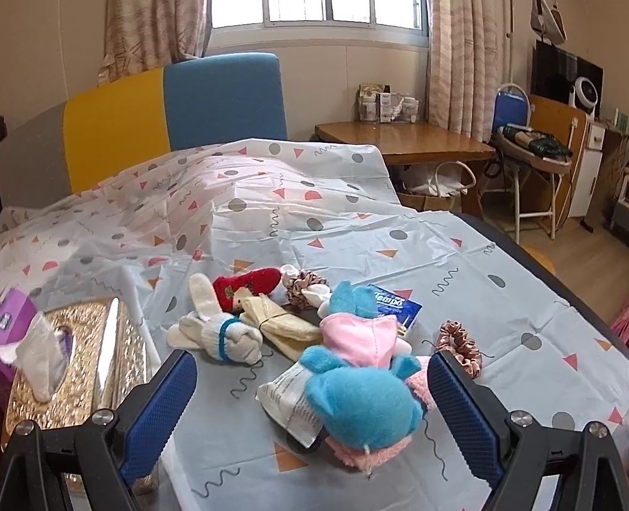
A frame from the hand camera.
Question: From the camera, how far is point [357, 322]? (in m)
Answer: 0.255 metres.

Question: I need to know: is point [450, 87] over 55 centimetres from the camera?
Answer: Yes.

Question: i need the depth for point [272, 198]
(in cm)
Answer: 54.6 centimetres.

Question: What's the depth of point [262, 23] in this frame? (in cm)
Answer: 103.6 centimetres.

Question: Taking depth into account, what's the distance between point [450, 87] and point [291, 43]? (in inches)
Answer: 28.5 inches.

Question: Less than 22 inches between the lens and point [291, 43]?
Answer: No.

